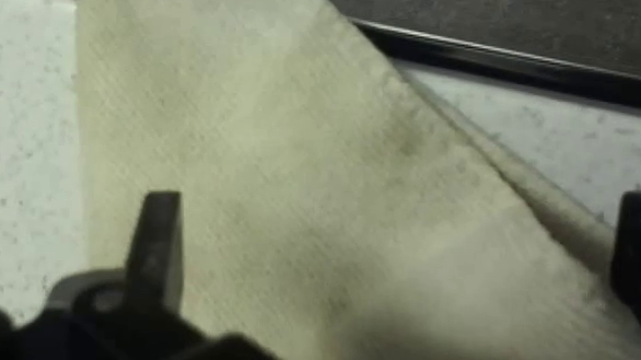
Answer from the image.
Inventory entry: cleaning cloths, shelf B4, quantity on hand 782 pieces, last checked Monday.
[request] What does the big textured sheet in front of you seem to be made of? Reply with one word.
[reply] Fabric
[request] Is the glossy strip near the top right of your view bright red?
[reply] No, the glossy strip near the top right is black.
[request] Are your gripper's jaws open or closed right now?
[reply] Your gripper's jaws are open, with a wide gap between them.
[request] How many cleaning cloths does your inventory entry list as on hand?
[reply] The entry lists 782 pieces on hand.
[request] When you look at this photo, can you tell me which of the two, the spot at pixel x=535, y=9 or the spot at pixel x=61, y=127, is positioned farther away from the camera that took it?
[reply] spot at pixel x=535, y=9
